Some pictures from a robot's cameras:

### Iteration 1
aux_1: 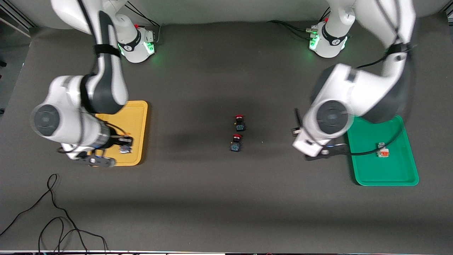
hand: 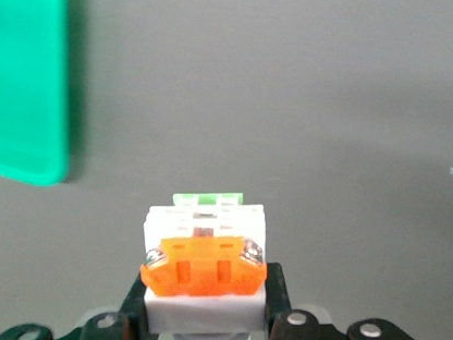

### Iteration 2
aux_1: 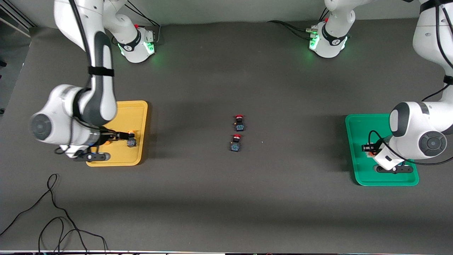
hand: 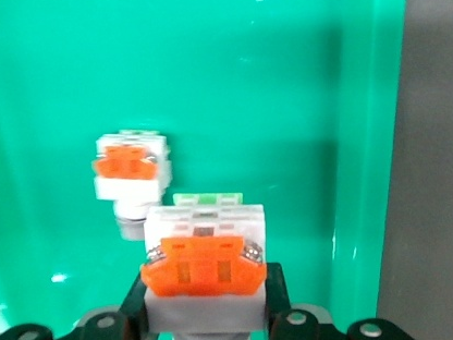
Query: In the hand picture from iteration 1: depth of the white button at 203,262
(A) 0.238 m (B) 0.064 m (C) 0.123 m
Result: (C)
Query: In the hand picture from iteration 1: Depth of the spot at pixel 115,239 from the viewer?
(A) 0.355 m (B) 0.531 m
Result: (B)
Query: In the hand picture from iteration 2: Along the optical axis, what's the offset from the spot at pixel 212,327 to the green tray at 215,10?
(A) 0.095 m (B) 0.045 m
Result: (A)
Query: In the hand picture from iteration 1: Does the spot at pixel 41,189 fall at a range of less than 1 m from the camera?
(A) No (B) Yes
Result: (B)
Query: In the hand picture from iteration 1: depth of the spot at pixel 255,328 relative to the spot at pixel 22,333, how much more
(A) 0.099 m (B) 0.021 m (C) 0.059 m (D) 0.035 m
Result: (B)
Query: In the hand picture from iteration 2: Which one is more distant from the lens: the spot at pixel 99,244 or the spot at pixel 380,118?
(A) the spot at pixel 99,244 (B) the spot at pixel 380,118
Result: (A)
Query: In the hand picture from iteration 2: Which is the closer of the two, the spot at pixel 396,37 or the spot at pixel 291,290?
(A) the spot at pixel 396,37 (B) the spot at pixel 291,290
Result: (A)
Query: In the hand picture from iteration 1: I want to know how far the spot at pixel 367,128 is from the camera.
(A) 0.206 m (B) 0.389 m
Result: (B)
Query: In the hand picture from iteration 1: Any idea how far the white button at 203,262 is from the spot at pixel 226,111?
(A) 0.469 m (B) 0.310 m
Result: (B)
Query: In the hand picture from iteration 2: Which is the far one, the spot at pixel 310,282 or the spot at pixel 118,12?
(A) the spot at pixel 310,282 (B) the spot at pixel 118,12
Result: (A)
